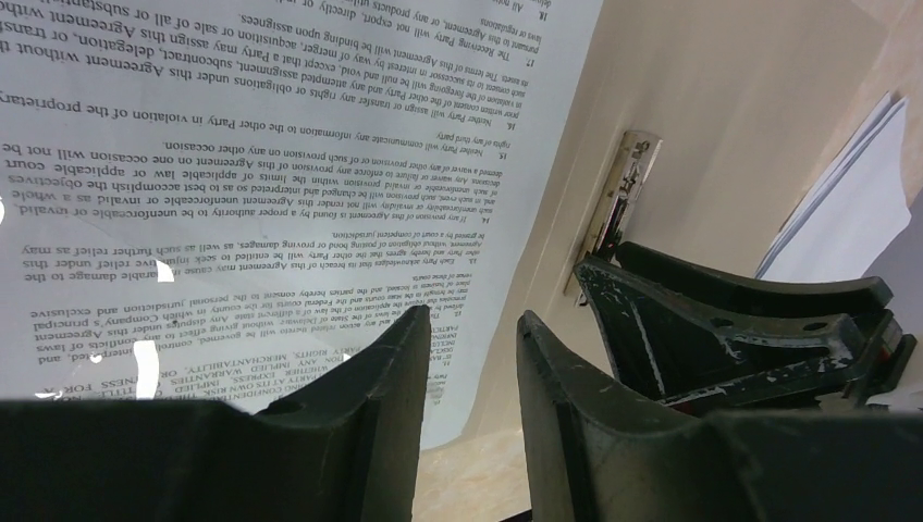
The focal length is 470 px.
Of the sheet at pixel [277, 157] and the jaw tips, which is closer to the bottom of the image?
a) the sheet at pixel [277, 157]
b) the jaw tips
b
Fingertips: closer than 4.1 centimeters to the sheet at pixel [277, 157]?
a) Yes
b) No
b
